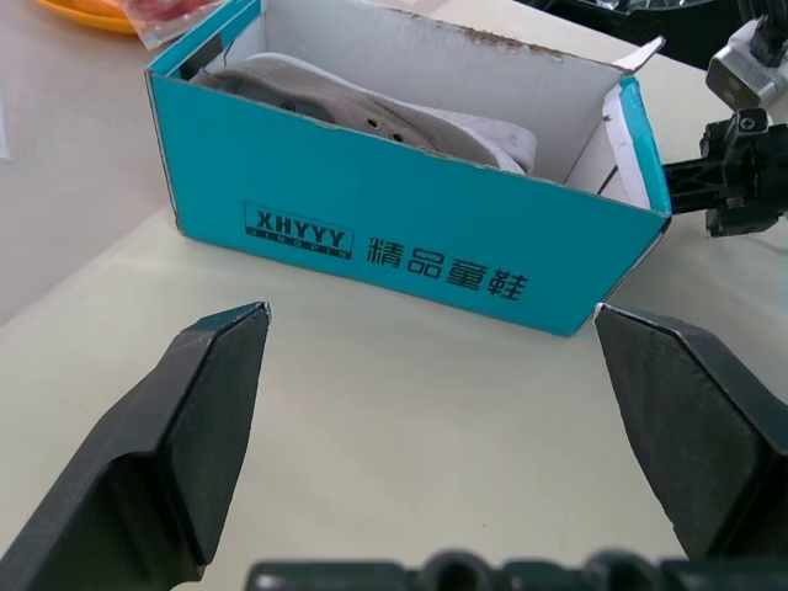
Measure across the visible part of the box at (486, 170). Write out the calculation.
True span ≈ 22.1 cm
Endpoints: (157, 127), (668, 195)
Span in pixels = sqrt((668 - 157)^2 + (195 - 127)^2) = 516 px
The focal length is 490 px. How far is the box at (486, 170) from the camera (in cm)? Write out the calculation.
Depth = focal length * true span / span in pixels = 490 * 22.1 / 516 = 21.0 cm
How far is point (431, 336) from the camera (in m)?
0.25
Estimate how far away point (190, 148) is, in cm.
21.5
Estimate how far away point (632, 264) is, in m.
0.21
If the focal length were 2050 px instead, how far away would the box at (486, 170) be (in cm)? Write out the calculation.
Depth = focal length * true span / span in pixels = 2050 * 22.1 / 516 = 87.8 cm
